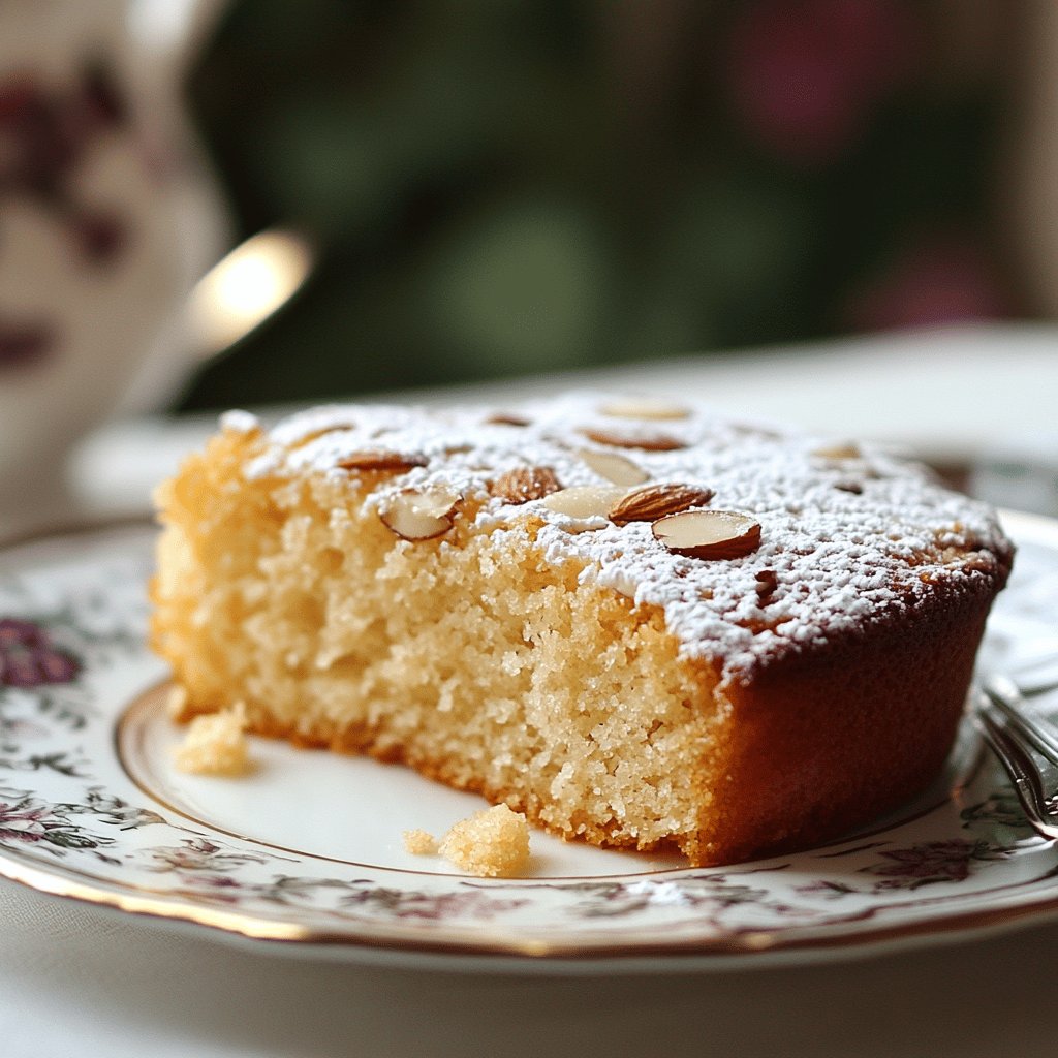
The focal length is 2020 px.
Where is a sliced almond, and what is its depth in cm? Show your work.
Pixel: (708, 533)
Opposite edges: (652, 531), (759, 535)
Span in the image = √((759 - 652)² + (535 - 531)²) = 107 px
Real span ≈ 1.5 cm
Distance = focal length × real span / span in the image = 2020 × 1.5 / 107 = 28.3 cm
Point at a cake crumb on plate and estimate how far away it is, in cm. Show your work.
Pixel: (479, 843)
Opposite edges: (404, 844), (528, 842)
Span in the image = √((528 - 404)² + (844 - 842)²) = 124 px
Real span ≈ 1.6 cm
Distance = focal length × real span / span in the image = 2020 × 1.6 / 124 = 26.1 cm
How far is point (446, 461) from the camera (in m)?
0.30
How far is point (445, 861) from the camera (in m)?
0.27
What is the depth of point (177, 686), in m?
0.32
